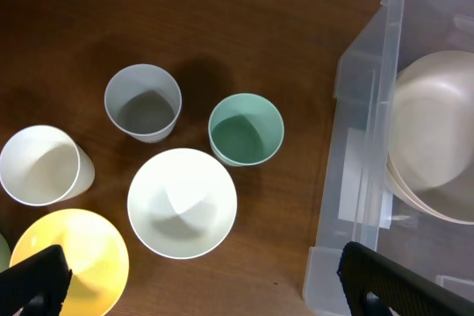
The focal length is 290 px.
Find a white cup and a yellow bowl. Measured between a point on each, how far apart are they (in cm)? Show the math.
White cup: pixel (45, 166), depth ≈ 33.9 cm
Yellow bowl: pixel (75, 228), depth ≈ 33.7 cm
Difference across the image ≈ 8.3 cm
Depth difference = 33.9 − 33.7 = 0.2 cm
Distance = √(difference across the image² + depth difference²) = √(8.3² + 0.2²) = 8.3 cm
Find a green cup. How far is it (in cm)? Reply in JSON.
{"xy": [246, 124], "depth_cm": 36.5}
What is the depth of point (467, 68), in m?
0.343
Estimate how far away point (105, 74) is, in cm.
38.0
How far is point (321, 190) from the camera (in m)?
0.375
